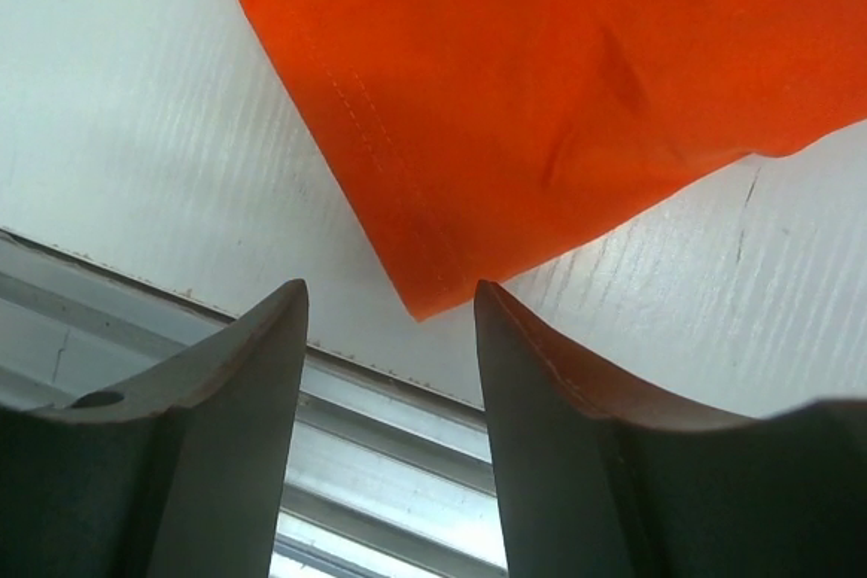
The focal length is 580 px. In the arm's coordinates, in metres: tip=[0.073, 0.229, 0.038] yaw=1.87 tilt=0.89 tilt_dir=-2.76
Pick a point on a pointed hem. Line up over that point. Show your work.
Pointed hem: at (420, 303)
Going straight down, the gripper lands at: (396, 287)
Offset right in the picture ≈ 0.007 m
Offset up in the picture ≈ -0.005 m
Picture right, in the arm's axes = (cos(yaw), sin(yaw)) = (cos(1.87), sin(1.87)) = (-0.295, 0.956)
Picture up, in the arm's axes = (-sin(yaw), cos(yaw)) = (-0.956, -0.295)
Move = offset right · picture right + offset up · picture up = 0.007 · (-0.295, 0.956) + (-0.005) · (-0.956, -0.295) = (0.003, 0.008) m
New position = tip + move = (0.073, 0.229) + (0.003, 0.008) = (0.076, 0.237) m
Length of the move = √(0.003² + 0.008²) = 0.009 m
Already lined up (within 0.02 m)? 0.009 < 0.02, so yes
